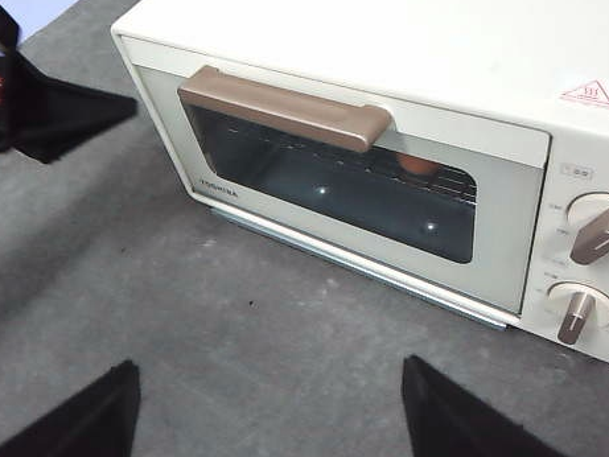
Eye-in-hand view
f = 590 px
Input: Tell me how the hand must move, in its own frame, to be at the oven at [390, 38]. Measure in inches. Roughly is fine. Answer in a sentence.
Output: The three-part move needed to put the fingertips on the oven at [390, 38] is 3 in right, 2 in up and 10 in forward.
